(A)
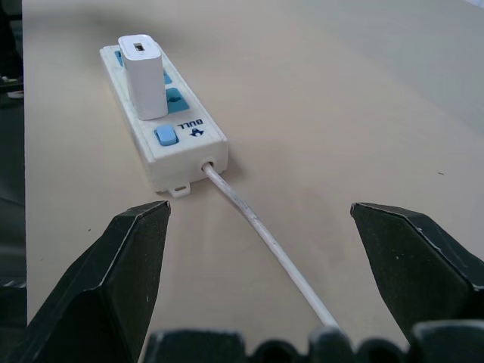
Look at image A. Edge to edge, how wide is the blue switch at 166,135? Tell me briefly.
Probably around 13mm.
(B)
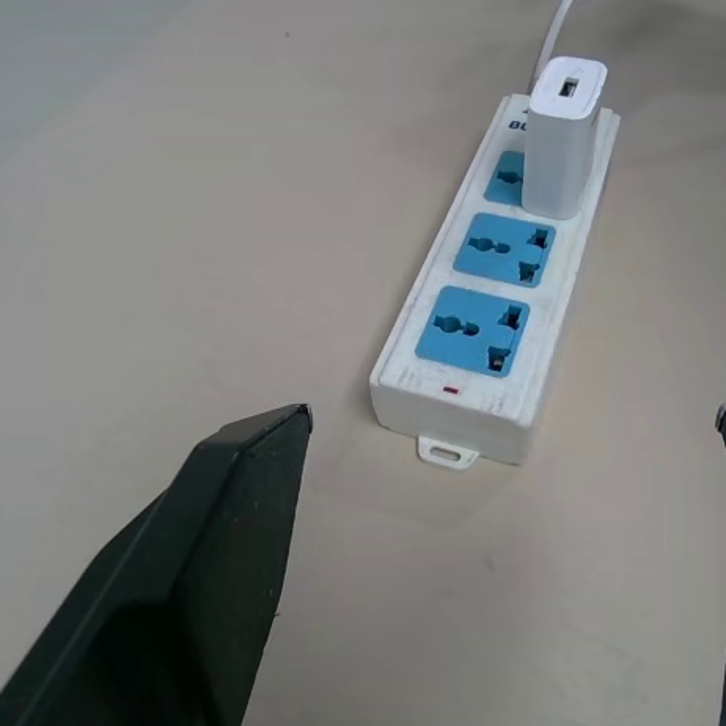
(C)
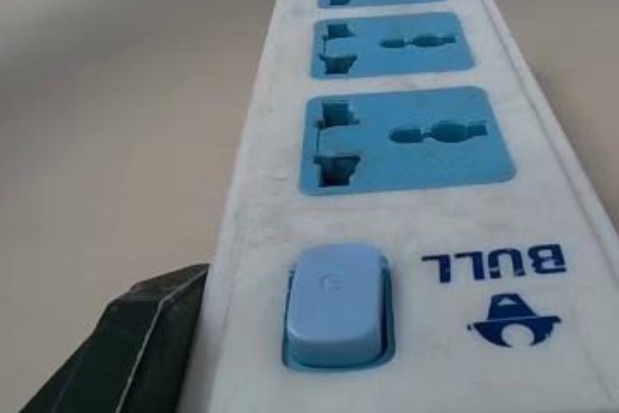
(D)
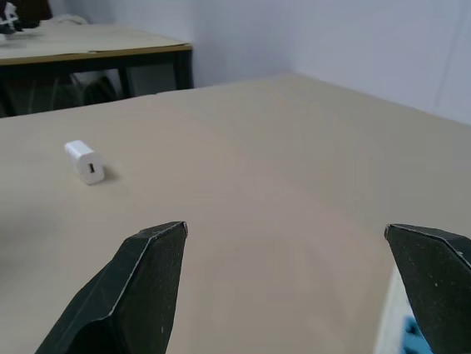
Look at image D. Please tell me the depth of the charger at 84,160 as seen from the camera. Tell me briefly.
Maybe 360mm.
